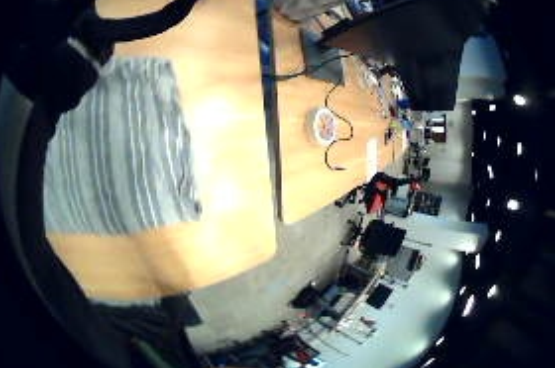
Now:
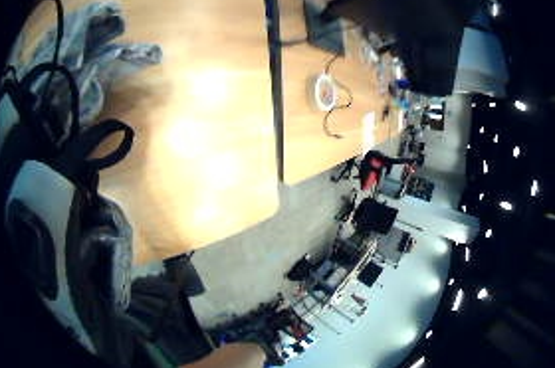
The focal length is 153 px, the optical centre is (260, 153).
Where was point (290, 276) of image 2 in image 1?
[295, 303]
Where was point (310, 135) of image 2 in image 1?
[309, 171]
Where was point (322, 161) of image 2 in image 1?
[322, 196]
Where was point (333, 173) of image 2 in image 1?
[338, 198]
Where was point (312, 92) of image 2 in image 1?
[310, 126]
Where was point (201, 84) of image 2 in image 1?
[200, 126]
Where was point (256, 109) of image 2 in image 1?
[254, 149]
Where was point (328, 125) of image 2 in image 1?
[328, 159]
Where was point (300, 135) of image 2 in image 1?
[299, 169]
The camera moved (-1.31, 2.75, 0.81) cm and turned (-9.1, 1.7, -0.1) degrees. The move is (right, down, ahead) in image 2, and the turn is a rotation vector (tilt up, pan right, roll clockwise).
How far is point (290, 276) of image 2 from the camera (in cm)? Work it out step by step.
Match in image 1: (295, 303)
Lens distortion: too large to triangulate
Estimated depth ≈ 199.6 cm
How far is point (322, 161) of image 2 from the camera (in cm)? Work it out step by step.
Match in image 1: (322, 196)
Lens distortion: small
Corrected for the turn = (322, 196) rotated by (9.1, -1.7, 0.1) degrees = (315, 170)
Shift in y = 170 - 161 = 9 px, too small to triangulate
Estimated depth ≈ 48.4 cm
